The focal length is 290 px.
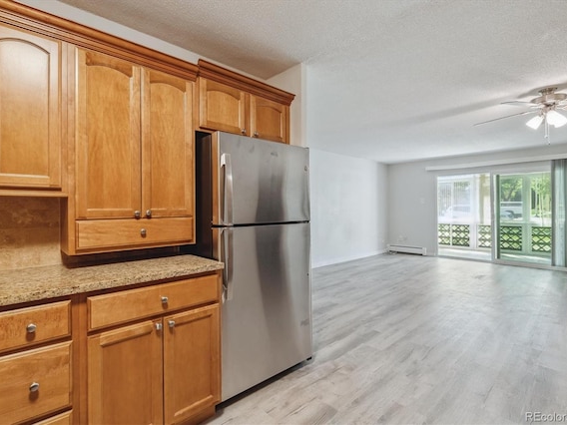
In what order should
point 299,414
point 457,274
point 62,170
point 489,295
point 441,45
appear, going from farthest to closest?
point 457,274 > point 489,295 > point 441,45 > point 299,414 > point 62,170

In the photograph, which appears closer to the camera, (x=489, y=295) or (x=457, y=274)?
(x=489, y=295)

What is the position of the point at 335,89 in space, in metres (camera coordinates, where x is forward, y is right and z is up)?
(3.05, 0.53, 1.27)

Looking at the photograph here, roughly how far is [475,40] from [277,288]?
7.56ft

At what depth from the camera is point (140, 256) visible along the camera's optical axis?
1.96 m

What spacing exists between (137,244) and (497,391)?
258cm

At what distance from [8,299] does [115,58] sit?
1318 millimetres

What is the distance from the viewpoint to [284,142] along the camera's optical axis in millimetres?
2429

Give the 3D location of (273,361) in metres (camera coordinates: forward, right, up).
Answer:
(2.10, -0.08, -1.07)

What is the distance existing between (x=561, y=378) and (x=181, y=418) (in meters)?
2.68

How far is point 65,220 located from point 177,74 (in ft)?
3.64

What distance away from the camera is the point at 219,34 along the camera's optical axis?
205cm

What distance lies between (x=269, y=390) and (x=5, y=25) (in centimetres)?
254

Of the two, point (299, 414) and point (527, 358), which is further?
point (527, 358)

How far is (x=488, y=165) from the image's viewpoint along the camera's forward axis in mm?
6669

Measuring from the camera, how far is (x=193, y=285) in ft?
5.46

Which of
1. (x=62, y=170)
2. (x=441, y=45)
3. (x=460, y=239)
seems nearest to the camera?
(x=62, y=170)

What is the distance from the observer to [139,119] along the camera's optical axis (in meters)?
1.69

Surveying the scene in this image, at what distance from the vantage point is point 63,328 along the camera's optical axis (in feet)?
4.14

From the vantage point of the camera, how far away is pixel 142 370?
1477 millimetres

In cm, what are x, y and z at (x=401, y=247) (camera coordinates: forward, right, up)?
(804, 316, -95)

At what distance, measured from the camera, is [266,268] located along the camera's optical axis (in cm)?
202

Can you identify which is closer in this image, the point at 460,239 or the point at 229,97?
the point at 229,97
